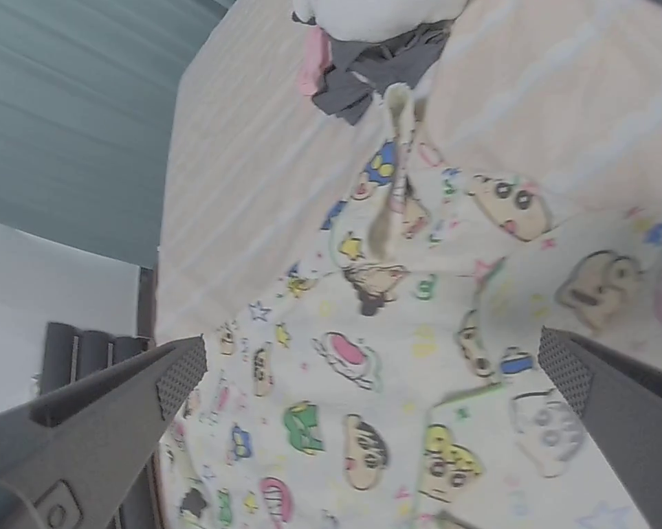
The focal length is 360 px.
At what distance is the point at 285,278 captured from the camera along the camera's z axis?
35.2 centimetres

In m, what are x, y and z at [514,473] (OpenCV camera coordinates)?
(0.090, 0.113, 0.167)

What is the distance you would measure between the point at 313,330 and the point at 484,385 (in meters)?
0.145

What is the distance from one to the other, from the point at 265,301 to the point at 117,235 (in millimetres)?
1928

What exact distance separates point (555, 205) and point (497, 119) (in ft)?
0.264

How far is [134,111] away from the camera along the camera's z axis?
4.404ft

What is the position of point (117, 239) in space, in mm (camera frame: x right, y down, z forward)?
(-1236, -88, 1929)

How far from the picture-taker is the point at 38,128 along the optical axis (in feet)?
4.082

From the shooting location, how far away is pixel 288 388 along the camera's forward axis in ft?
1.027

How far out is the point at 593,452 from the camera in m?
0.138

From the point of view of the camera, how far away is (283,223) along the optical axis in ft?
1.252

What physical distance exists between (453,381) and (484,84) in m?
0.205

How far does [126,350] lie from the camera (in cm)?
181.2

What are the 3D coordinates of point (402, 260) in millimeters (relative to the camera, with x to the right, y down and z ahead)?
(49, -2, 244)

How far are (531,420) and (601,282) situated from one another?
0.077 metres

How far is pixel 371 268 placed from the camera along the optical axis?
26.4cm

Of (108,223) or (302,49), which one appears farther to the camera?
(108,223)

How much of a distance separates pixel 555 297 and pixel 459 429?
0.094 meters

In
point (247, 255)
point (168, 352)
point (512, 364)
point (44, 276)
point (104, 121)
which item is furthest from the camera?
point (44, 276)

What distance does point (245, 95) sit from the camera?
56.3cm

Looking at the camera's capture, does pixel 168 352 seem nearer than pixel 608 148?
Yes

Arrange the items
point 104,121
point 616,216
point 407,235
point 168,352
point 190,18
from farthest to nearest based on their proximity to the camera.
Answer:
point 104,121
point 190,18
point 407,235
point 616,216
point 168,352

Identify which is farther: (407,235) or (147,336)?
(147,336)
